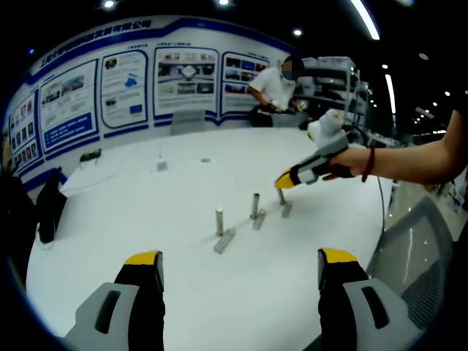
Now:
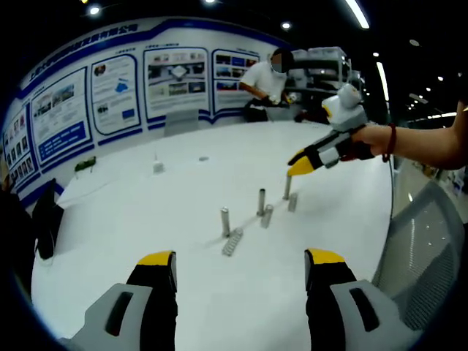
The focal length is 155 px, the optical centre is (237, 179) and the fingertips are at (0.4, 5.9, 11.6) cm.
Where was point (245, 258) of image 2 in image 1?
[236, 257]
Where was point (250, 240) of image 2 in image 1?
[242, 241]
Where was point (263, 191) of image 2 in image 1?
[257, 196]
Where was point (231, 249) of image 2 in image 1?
[223, 247]
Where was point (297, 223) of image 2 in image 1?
[290, 228]
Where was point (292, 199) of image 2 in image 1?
[286, 206]
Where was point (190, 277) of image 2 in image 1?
[182, 270]
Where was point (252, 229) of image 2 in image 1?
[244, 230]
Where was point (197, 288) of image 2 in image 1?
[188, 281]
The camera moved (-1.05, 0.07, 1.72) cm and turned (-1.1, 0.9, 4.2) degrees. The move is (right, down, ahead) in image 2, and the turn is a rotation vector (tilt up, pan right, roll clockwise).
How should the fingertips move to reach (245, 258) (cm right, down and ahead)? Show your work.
Match in image 1: (236, 257)
Lens distortion: small
Corrected for the turn = (236, 257) rotated by (1.1, -0.9, -4.2) degrees = (239, 253)
Parallax in x = 239 − 245 = -6 px, too small to triangulate
Depth by eye ≈ 21.4 cm
Right of the camera ≈ 1.2 cm
Down from the camera ≈ 12.0 cm
From the fingertips = (right, down, depth) − fingertips = (1.2, 12.0, 21.4) − (0.4, 5.9, 11.6) = (0.8, 6.1, 9.8) cm
Between the fingers? no
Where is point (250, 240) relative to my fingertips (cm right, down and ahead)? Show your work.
Match in image 1: (242, 241)
Lens distortion: small
Corrected for the turn = (242, 241) rotated by (1.1, -0.9, -4.2) degrees = (244, 237)
Parallax in x = 244 − 250 = -6 px, too small to triangulate
Depth by eye ≈ 24.5 cm
Right of the camera ≈ 2.1 cm
Down from the camera ≈ 10.3 cm
From the fingertips = (right, down, depth) − fingertips = (2.1, 10.3, 24.5) − (0.4, 5.9, 11.6) = (1.7, 4.4, 12.9) cm
Between the fingers? no
